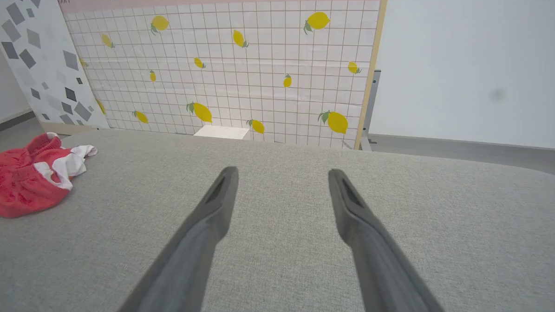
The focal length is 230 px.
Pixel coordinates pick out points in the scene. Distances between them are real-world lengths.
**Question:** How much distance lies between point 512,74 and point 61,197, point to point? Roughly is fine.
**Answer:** 1252mm.

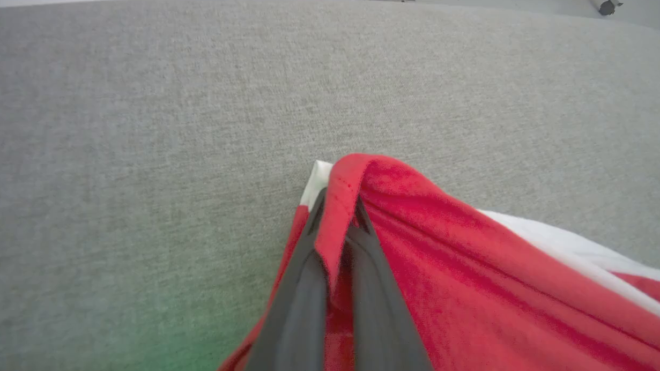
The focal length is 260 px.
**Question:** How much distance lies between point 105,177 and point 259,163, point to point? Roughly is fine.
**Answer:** 48mm.

